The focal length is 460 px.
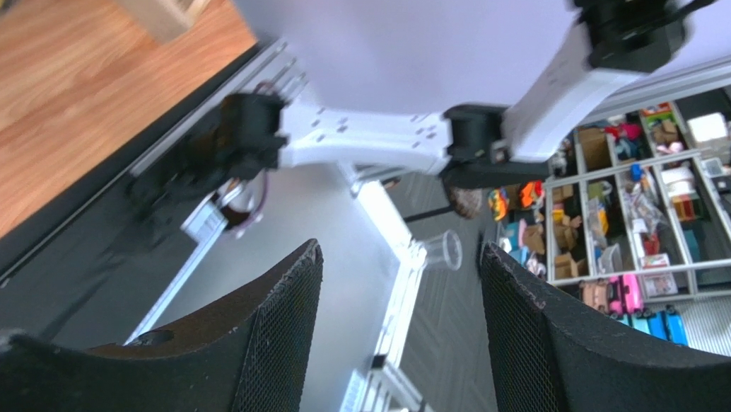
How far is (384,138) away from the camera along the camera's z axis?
0.49 meters

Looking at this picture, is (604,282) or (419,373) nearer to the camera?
(419,373)

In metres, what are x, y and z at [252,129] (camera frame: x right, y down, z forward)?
(-0.114, -0.079, 0.477)

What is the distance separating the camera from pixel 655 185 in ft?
14.05

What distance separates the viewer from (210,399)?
66mm

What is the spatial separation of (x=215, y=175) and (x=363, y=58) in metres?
0.34

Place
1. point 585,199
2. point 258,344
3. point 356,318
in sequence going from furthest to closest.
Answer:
point 585,199 → point 356,318 → point 258,344

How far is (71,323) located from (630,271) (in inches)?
168.49

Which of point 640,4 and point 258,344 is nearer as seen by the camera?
point 258,344

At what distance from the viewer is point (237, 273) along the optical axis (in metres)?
0.61

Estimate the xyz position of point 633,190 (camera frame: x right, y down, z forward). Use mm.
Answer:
(2660, -149, 4323)

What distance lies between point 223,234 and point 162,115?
0.16m

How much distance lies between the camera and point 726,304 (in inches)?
141.80

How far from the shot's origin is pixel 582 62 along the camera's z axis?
355 mm

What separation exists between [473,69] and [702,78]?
1.082ft

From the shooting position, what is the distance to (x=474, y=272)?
11.927ft

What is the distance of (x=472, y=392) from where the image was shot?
3.14 meters

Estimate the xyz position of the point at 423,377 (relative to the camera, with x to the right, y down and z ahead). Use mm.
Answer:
(334, 967, 2598)

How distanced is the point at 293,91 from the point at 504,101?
35.7 cm

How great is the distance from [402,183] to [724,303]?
304.0cm

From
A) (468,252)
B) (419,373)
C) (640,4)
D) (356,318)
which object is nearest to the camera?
(640,4)

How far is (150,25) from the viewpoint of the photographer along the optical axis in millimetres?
561

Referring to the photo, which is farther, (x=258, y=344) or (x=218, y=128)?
(x=218, y=128)
